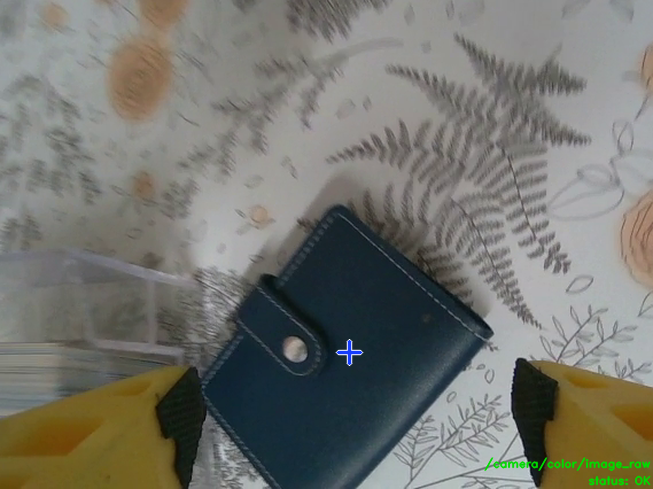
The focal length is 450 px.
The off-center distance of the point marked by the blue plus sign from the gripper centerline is 2 mm to the left.
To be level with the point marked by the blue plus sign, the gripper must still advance 59 mm.
